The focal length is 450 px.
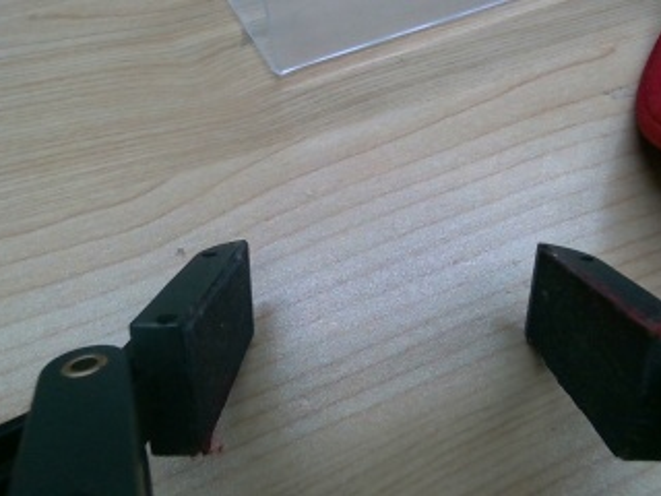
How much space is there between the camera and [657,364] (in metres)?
0.071

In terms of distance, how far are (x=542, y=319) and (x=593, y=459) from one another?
5.7 centimetres

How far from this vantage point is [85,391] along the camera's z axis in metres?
0.064

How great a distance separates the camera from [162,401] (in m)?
0.076

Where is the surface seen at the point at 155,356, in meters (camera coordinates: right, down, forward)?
(-0.028, 0.018, 0.073)

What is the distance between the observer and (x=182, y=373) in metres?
0.074

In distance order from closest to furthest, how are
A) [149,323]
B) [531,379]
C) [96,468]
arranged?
1. [96,468]
2. [149,323]
3. [531,379]

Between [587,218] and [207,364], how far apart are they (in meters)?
0.162

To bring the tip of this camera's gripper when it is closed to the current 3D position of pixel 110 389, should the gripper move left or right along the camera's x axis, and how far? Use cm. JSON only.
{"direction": "left", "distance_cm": 4.5}

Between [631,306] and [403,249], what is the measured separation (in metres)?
0.096

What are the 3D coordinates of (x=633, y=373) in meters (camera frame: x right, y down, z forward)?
(0.052, 0.021, 0.074)

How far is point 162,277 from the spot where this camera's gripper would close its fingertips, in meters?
0.084

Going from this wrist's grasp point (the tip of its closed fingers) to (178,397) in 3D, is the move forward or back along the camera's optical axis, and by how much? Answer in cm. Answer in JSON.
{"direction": "back", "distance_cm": 3.8}

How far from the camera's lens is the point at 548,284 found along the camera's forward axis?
0.111 metres

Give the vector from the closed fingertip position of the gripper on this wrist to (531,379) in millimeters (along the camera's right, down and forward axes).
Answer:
(54, 37, 35)

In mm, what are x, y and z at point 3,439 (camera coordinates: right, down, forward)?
(-48, 28, 67)

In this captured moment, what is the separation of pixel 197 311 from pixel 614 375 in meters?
0.076

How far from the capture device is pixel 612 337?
8.0 cm

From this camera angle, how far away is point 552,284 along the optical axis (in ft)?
0.354

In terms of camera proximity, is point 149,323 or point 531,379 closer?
point 149,323

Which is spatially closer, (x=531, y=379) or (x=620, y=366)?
(x=620, y=366)

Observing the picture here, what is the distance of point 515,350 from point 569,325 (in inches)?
2.41

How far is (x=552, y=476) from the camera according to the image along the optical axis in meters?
0.134

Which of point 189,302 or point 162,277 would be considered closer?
point 189,302

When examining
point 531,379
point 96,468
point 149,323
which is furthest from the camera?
point 531,379

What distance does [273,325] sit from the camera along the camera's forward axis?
15.1 cm
